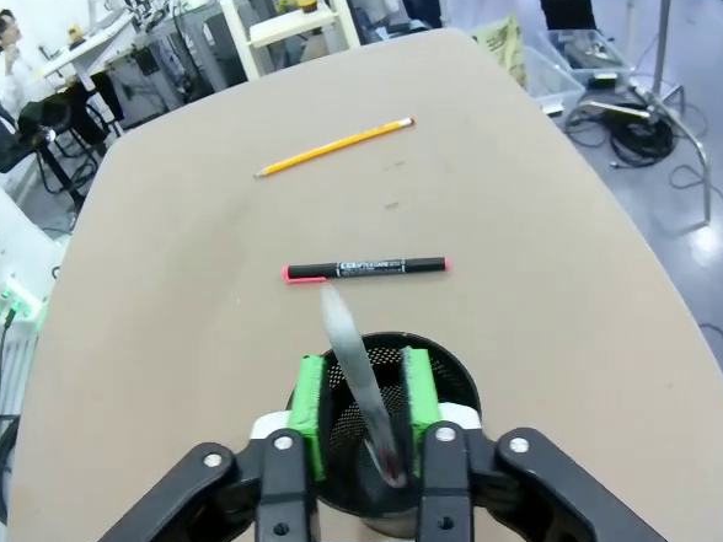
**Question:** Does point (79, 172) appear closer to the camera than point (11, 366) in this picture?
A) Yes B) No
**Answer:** B) No

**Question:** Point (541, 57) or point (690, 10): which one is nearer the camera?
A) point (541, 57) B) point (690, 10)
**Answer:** A) point (541, 57)

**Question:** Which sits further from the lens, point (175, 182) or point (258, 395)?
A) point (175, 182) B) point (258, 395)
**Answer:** A) point (175, 182)

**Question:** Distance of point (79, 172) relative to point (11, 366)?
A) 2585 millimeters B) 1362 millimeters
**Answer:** A) 2585 millimeters

